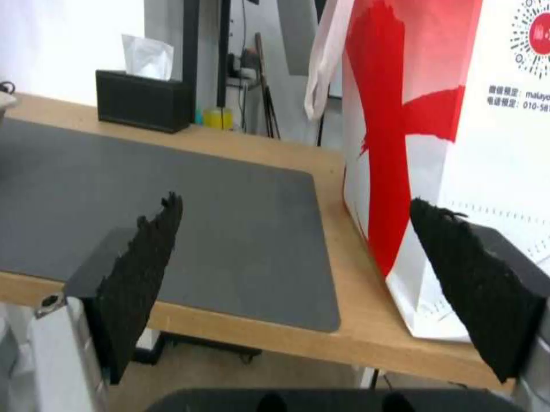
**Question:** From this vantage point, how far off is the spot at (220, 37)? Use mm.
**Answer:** 1426 millimetres

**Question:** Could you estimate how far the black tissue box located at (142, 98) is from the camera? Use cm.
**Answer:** 70.0 centimetres

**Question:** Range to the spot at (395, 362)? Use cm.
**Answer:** 25.3 centimetres

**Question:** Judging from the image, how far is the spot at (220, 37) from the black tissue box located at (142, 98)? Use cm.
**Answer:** 85.3 centimetres

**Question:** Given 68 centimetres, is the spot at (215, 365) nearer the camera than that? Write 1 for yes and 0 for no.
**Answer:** 0

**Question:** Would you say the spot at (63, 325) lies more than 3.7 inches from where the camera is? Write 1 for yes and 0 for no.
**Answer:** 0

